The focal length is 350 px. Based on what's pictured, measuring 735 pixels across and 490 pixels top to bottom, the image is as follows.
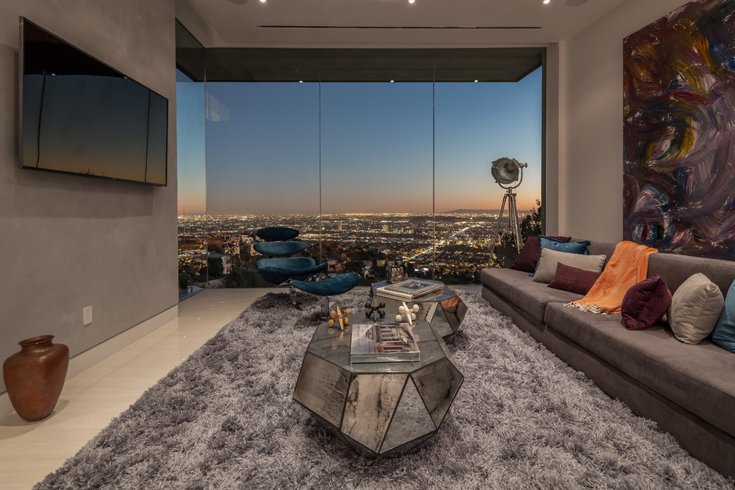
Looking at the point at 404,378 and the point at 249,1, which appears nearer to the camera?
the point at 404,378

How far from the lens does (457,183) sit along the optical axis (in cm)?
495

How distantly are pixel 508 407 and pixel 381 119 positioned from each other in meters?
4.13

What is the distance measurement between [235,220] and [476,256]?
346 centimetres

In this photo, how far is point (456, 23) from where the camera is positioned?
4.03m

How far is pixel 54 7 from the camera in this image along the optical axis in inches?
83.8

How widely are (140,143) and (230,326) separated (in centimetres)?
169

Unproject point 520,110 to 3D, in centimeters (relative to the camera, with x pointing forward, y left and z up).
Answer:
(489, -214, 187)

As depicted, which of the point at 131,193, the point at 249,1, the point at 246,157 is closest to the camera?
the point at 131,193

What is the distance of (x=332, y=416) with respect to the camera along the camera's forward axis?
54.1 inches

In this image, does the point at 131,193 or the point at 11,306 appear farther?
the point at 131,193

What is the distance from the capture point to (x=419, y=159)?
4.94m

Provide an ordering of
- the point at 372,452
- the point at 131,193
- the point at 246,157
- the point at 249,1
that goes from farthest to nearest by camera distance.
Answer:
the point at 246,157
the point at 249,1
the point at 131,193
the point at 372,452

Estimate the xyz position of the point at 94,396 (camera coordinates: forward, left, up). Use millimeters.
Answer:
(2010, 1565, -871)

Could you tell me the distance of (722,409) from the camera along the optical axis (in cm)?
124

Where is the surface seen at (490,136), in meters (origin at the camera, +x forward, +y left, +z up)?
(4.92, -1.72, 1.53)

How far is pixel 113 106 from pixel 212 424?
2.30 m

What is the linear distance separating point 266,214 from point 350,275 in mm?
1937

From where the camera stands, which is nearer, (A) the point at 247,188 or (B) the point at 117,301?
(B) the point at 117,301

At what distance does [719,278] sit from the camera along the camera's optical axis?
1.90 meters

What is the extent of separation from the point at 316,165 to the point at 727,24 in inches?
162

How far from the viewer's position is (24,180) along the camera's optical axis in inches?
76.2

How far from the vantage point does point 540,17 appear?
3.90 m
